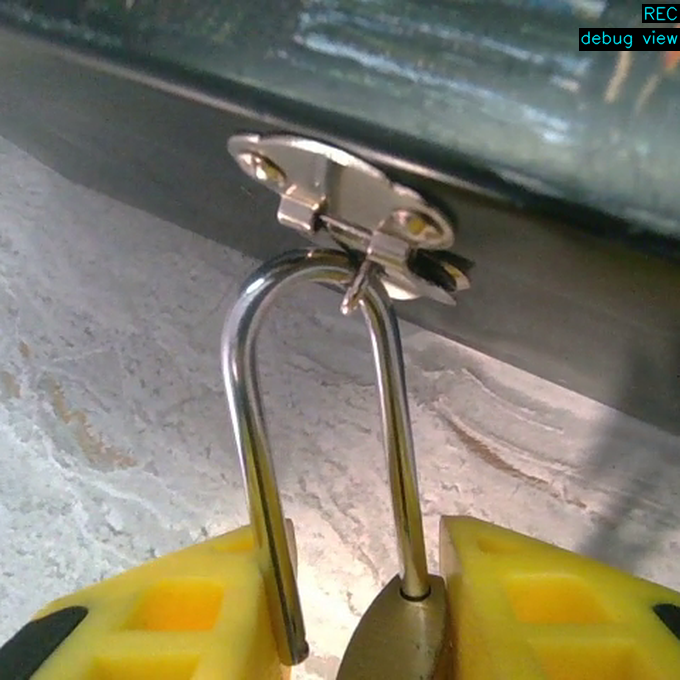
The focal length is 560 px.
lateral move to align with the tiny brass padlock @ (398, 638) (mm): right 5
